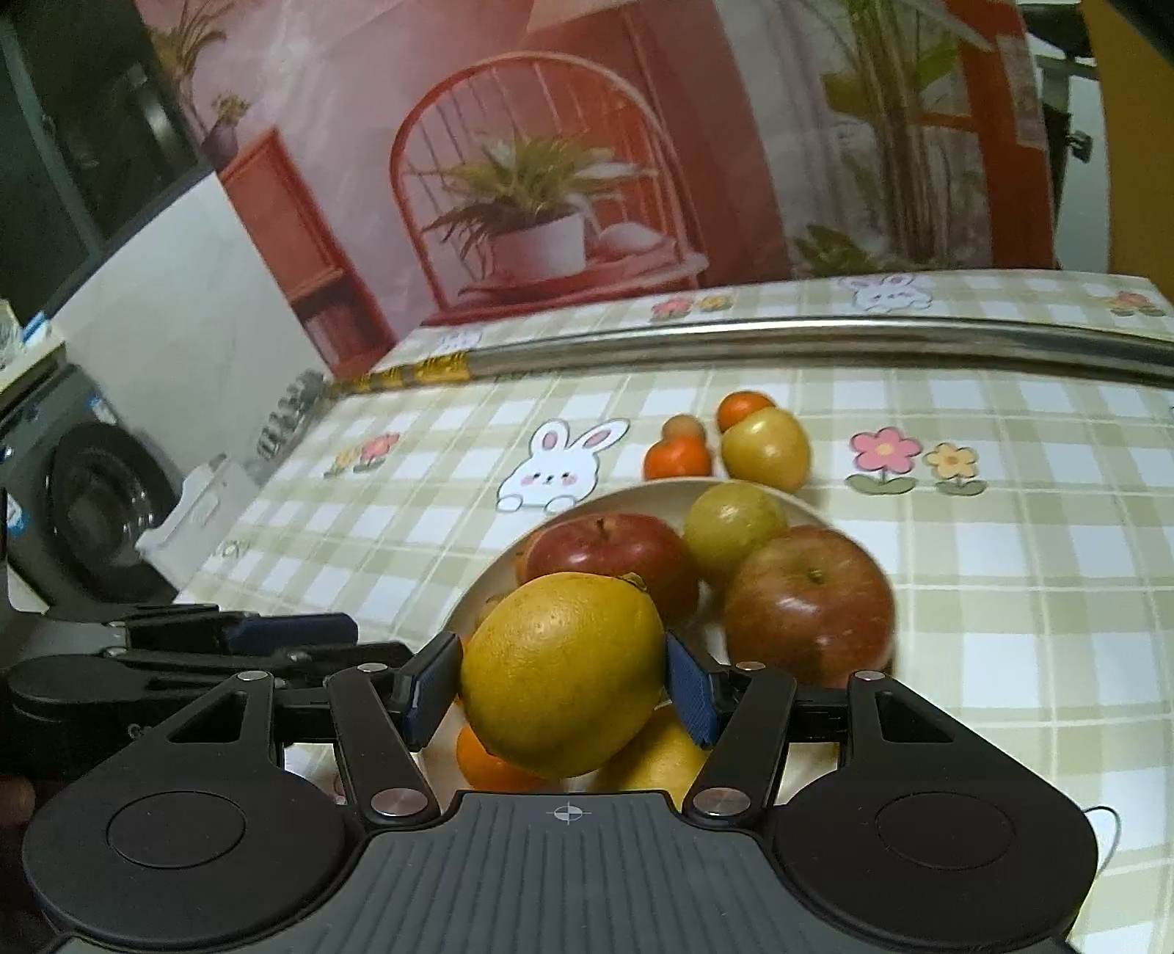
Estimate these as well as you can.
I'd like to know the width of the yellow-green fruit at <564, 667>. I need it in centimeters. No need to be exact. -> 5
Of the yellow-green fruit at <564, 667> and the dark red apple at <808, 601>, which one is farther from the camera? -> dark red apple
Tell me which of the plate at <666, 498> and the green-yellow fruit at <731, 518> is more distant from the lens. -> plate
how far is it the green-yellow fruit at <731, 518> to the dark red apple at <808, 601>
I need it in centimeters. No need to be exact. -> 7
